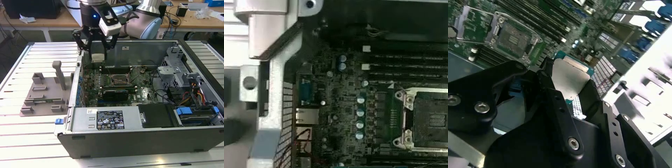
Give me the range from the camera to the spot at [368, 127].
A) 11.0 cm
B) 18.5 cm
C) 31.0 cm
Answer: C
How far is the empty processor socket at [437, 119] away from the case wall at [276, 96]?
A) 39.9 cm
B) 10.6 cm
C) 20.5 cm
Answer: C
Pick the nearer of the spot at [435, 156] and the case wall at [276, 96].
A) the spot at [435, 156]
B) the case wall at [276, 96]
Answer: B
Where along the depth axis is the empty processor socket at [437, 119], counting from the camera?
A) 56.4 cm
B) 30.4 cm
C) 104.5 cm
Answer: B
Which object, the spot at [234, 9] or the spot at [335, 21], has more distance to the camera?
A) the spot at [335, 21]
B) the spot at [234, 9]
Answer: A
